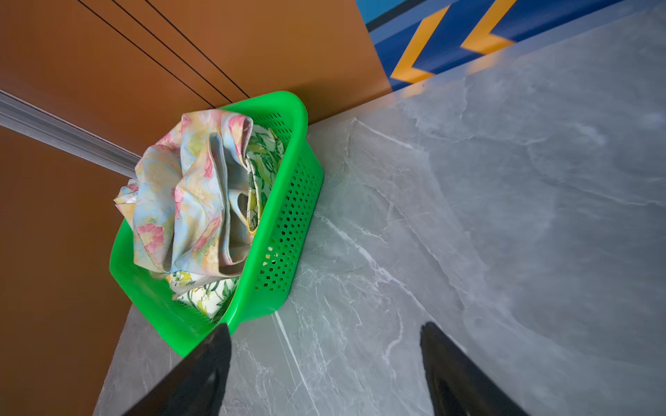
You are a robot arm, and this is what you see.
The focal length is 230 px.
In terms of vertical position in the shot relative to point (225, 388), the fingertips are further up.
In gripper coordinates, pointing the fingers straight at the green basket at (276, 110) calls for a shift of 56 millimeters left and 53 millimeters up.
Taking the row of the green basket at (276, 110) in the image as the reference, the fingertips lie below it.
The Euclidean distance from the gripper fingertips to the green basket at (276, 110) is 250 millimeters.
